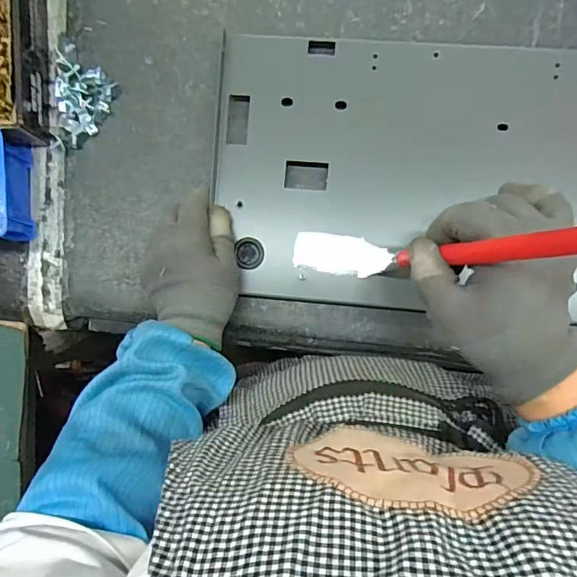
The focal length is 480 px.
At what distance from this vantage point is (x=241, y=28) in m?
0.499

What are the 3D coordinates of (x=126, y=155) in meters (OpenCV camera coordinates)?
(-0.162, -0.128, 0.498)

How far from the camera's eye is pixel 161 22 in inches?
19.84

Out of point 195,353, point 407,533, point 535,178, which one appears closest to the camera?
point 407,533

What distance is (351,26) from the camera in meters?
0.492

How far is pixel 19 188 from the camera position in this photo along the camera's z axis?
50.2 cm

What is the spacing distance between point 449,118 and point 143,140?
11.52 inches

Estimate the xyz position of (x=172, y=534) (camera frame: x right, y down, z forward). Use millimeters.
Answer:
(-48, 102, 185)

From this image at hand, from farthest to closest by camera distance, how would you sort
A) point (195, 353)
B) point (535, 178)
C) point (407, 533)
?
point (535, 178) > point (195, 353) > point (407, 533)

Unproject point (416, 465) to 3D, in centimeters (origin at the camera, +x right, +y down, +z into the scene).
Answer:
(6.5, 9.1, 23.6)

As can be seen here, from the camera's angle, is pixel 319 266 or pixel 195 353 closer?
pixel 195 353

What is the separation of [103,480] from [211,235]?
0.229m

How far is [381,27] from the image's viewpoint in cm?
49.1

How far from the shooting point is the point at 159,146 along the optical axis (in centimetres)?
49.6

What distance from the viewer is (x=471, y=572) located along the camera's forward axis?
0.529ft

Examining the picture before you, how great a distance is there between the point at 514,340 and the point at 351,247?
199 millimetres

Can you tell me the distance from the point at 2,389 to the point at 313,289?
1.128 feet

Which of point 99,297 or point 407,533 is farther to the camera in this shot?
point 99,297

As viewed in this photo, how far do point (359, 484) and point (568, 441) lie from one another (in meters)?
0.151

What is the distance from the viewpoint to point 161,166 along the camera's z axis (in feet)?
1.624

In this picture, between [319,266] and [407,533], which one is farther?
[319,266]

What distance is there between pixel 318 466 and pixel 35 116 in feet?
1.424

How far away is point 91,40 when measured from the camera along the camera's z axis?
1.667 feet
